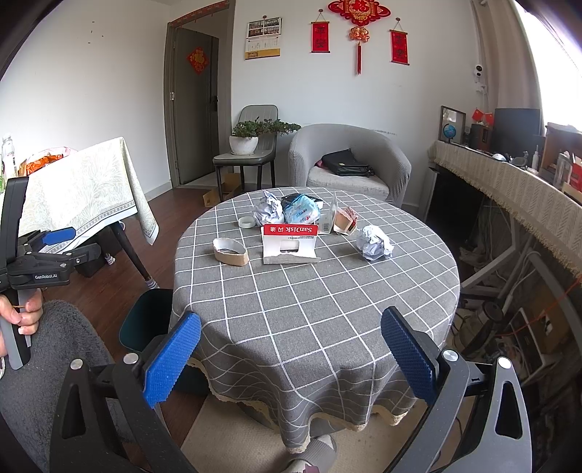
What's the z-distance of point <375, 343> from the camera?
19.6 centimetres.
Which is the more distant of point <254, 72> and point <135, 290>?
Point <254, 72>.
Of point <406, 219> and point <222, 63>, which is a longer way from the camera?
Point <222, 63>.
Which of these is closer to the viewer: point <286, 306> or point <252, 185>?
Point <286, 306>.
What is the distance between point <406, 219> and point <222, 63>, measured point to point?
315.8 centimetres.
